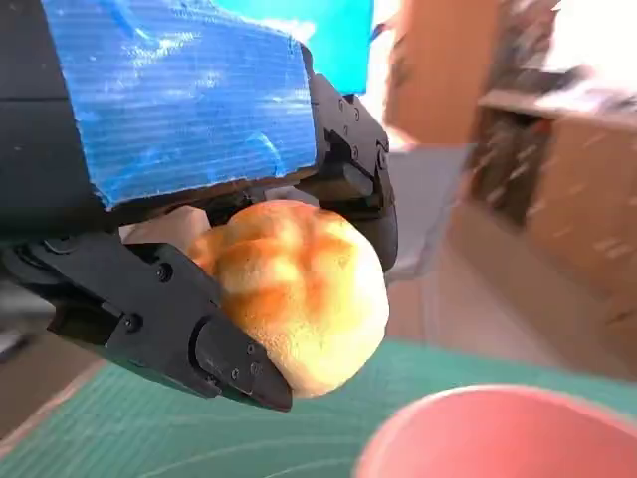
Prompt: Can you tell me which is farther away, the spot at pixel (467, 44) or the spot at pixel (608, 339)?
Response: Comparing the spot at pixel (467, 44) with the spot at pixel (608, 339), the object at greater depth is the spot at pixel (467, 44).

Prompt: I'd like to know the distance between the spot at pixel (590, 204) and the spot at pixel (45, 416). Round it.
Response: The direct distance between the spot at pixel (590, 204) and the spot at pixel (45, 416) works out to 2.3 metres.

Prompt: Tell me: the spot at pixel (472, 24) or the spot at pixel (45, 416), which is nearer the camera?
Response: The nearer to the camera, of the spot at pixel (472, 24) and the spot at pixel (45, 416), is the spot at pixel (45, 416).

Prompt: From this vantage point, how far off is the spot at pixel (466, 85)? Round it.
Response: Judging by eye, the spot at pixel (466, 85) is 3.0 metres from the camera.

Prompt: How distant is the spot at pixel (467, 44) from the spot at pixel (504, 29)? Round it.
Response: In the real scene, the spot at pixel (504, 29) and the spot at pixel (467, 44) are separated by 0.3 metres, point to point.

Prompt: What's the z-distance of the spot at pixel (590, 204) from the camera? Round it.
Response: Looking through the camera, the spot at pixel (590, 204) is about 2.0 metres away.

Prompt: What distance is the spot at pixel (504, 29) from the camera at? Round it.
Response: The estimated depth of the spot at pixel (504, 29) from the camera is 2.8 metres.

